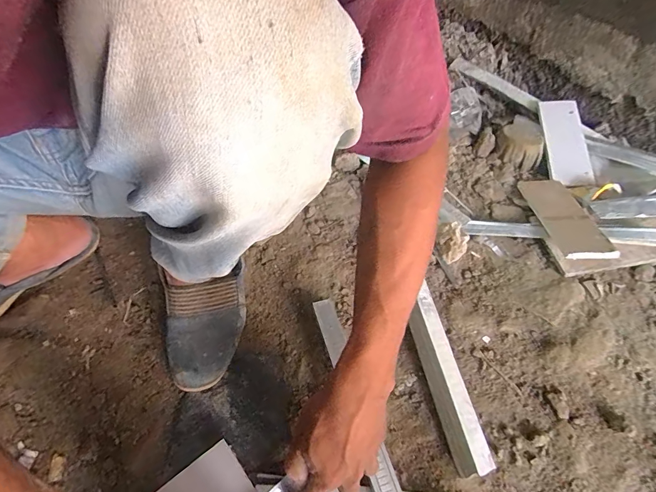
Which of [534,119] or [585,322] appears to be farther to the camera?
[534,119]

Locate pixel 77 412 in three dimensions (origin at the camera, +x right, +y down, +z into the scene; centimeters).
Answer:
(-30.3, 20.2, 42.9)

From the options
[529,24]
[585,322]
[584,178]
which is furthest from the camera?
[529,24]

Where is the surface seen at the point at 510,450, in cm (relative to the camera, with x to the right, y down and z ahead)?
(21.9, 24.8, 45.5)

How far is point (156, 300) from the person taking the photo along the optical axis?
0.519 m

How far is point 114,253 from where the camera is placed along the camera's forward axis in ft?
1.814

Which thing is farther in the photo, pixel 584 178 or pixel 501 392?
pixel 584 178

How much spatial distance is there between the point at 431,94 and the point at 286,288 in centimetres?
35.4

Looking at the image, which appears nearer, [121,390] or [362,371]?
[362,371]

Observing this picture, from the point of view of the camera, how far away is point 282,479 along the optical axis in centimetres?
38.5

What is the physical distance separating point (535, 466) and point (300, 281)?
372mm

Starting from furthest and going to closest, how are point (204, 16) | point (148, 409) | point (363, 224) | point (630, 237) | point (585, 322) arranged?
1. point (630, 237)
2. point (585, 322)
3. point (148, 409)
4. point (363, 224)
5. point (204, 16)

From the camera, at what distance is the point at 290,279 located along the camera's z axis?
0.557 meters

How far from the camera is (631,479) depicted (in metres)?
0.459

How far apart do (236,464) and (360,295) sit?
24.4cm

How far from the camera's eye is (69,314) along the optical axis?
0.492m

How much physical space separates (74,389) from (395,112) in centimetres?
48.8

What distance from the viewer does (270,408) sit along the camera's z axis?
452 mm

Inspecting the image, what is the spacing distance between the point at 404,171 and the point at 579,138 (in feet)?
2.270

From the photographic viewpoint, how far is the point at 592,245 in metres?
0.589

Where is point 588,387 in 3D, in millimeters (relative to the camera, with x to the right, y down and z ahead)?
(349, 191, 513)

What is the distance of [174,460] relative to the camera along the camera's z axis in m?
0.403

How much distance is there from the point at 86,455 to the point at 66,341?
0.489ft
